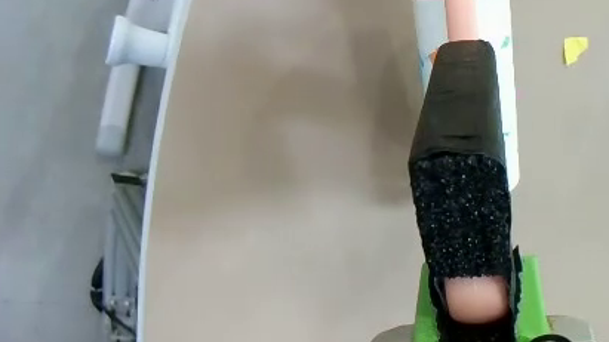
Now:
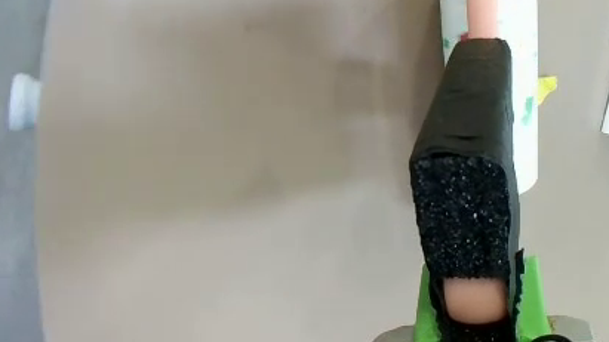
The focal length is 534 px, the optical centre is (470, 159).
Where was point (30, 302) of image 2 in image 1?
[156, 146]
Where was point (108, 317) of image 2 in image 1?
[225, 176]
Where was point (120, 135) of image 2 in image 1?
[267, 11]
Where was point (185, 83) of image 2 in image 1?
out of view
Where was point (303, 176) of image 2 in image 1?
[399, 79]
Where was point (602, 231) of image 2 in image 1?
out of view
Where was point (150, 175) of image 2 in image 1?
[284, 49]
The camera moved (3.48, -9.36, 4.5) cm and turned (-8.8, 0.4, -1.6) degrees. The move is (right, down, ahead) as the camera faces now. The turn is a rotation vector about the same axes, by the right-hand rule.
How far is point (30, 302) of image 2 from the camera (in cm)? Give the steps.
In image 1: (156, 146)
Lens distortion: too large to triangulate
Depth ≈ 14.9 cm
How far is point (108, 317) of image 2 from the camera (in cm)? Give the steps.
In image 1: (225, 176)
Lens distortion: too large to triangulate
Depth ≈ 17.5 cm
